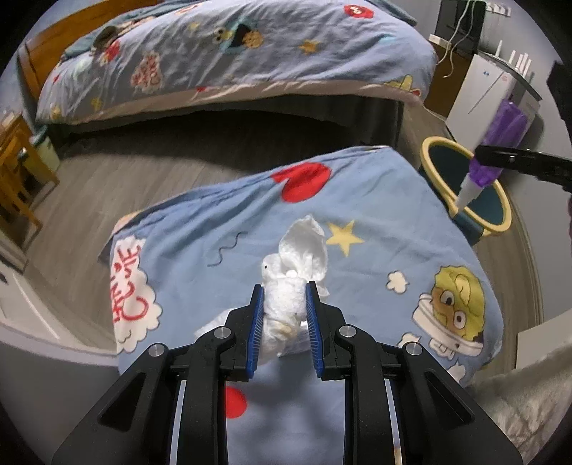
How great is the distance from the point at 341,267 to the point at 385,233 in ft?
0.272

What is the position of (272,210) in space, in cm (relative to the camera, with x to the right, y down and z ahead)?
(-1.7, -3.3, 28.1)

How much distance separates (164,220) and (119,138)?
0.924 m

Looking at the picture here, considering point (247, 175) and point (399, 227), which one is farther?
point (247, 175)

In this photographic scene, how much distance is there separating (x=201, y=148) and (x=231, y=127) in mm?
155

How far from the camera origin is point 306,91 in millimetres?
424

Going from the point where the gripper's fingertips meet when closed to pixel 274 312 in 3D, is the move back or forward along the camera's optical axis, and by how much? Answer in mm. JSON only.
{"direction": "back", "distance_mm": 19}

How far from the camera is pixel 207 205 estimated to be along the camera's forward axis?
10.58 inches

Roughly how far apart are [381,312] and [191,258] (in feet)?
0.755

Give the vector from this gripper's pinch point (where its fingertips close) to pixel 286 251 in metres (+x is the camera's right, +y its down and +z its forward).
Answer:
(0.000, -0.025, 0.010)

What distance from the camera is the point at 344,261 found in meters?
0.255

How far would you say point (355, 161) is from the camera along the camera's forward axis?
1.095 feet

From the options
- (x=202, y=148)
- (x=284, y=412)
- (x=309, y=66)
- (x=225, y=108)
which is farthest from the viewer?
(x=202, y=148)

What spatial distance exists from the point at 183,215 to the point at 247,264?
0.344 ft

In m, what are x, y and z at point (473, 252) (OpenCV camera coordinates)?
(0.306, 0.026, 0.262)

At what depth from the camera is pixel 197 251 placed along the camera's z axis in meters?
0.247

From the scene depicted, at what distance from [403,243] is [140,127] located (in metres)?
1.114

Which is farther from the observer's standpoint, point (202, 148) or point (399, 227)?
point (202, 148)

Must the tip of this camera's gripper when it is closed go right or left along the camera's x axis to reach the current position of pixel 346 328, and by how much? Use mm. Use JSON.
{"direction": "right", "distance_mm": 23}

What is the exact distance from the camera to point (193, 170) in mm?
639

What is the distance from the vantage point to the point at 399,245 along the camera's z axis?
26.6 centimetres

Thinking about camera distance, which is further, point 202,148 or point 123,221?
point 202,148

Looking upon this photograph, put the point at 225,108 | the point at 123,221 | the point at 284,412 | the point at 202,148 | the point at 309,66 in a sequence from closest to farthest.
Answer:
the point at 284,412 < the point at 123,221 < the point at 309,66 < the point at 225,108 < the point at 202,148

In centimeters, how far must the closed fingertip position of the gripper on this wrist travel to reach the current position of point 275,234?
14.2

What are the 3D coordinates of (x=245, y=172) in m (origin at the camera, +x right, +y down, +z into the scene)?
(-0.123, -0.192, 0.637)

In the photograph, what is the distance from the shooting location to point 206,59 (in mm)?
431

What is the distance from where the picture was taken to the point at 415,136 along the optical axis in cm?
84.0
